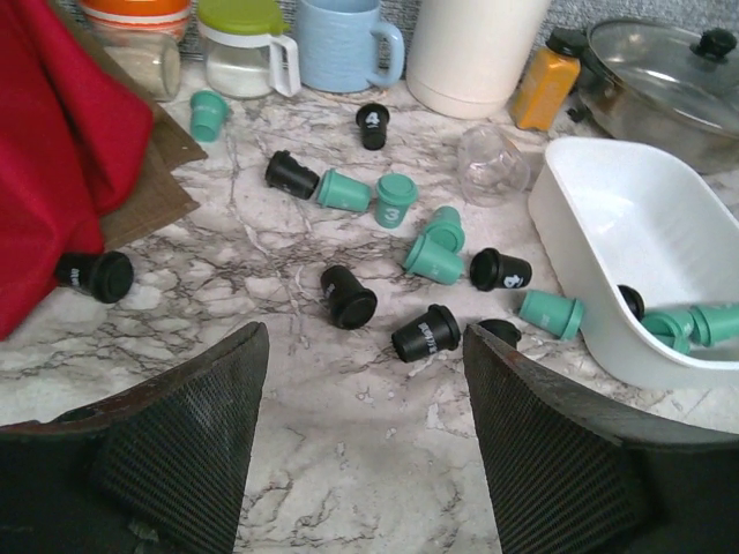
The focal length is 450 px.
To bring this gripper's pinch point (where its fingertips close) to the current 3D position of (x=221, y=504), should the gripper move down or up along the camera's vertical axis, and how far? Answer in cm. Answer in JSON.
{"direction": "down", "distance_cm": 3.4}

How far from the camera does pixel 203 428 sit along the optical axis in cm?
9.2

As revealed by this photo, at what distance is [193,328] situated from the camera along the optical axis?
1.035 ft

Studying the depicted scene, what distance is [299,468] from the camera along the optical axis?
271mm

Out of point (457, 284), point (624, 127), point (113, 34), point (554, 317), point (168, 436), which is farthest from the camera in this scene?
point (624, 127)

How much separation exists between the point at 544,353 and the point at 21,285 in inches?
14.40

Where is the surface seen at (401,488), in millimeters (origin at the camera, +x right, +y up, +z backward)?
(20, -128, -274)

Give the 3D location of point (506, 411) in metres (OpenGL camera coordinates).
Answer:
(0.032, -0.031, -0.105)

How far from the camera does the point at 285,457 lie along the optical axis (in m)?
0.274

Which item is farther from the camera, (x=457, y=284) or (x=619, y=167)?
(x=619, y=167)

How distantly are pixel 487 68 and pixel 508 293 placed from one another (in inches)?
10.49

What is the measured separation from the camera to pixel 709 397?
353 mm

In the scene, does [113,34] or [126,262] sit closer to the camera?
[126,262]

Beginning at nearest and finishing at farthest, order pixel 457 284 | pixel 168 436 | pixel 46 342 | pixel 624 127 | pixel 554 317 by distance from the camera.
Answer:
pixel 168 436, pixel 46 342, pixel 554 317, pixel 457 284, pixel 624 127

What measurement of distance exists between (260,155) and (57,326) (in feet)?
0.758

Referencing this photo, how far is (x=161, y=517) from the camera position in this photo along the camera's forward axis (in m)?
0.074

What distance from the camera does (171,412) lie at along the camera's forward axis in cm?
7.8

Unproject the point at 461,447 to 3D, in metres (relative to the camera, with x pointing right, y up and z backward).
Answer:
(0.061, -0.111, -0.296)

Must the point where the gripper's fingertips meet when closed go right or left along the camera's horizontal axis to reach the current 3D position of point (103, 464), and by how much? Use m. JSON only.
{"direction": "left", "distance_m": 0.028}

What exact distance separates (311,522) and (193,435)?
20.0 centimetres

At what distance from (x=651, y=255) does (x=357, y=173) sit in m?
0.303

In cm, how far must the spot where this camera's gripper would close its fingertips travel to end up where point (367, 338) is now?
18.7

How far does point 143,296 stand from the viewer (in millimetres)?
324

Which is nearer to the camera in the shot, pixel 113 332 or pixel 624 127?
pixel 113 332

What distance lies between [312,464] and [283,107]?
377 millimetres

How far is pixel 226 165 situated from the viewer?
424 mm

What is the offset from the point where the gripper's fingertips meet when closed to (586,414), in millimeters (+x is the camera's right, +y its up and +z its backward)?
(44, -6, 72)
